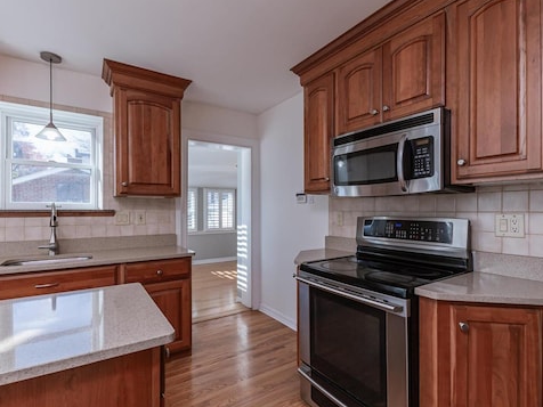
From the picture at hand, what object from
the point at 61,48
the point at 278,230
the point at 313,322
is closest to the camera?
the point at 313,322

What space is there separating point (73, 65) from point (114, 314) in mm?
2412

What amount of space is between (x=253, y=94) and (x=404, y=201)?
6.18ft

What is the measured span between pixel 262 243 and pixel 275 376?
5.57 feet

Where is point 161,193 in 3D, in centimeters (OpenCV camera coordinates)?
(-98, -9, 276)

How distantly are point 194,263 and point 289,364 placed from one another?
5.01m

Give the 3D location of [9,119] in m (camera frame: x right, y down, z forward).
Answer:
(-2.12, -0.68, 2.53)

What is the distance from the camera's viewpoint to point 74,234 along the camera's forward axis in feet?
8.65

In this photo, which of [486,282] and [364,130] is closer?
[486,282]

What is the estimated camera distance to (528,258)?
1.53 metres

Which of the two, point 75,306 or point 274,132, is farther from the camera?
point 274,132

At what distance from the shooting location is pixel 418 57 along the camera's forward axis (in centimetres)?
172

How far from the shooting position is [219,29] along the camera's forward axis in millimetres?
2094

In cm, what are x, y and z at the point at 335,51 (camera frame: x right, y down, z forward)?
(46, -108, 223)

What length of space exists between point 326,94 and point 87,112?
2.08m

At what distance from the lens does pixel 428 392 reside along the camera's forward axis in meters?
1.36

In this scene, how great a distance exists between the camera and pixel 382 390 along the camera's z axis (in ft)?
4.87

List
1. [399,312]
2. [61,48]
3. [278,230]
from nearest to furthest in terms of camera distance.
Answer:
1. [399,312]
2. [61,48]
3. [278,230]

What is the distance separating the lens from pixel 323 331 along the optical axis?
1869 mm

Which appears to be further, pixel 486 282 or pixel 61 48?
pixel 61 48

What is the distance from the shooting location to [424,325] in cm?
137

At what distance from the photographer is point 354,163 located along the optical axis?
81.0 inches

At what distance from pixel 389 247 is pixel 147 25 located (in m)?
2.17
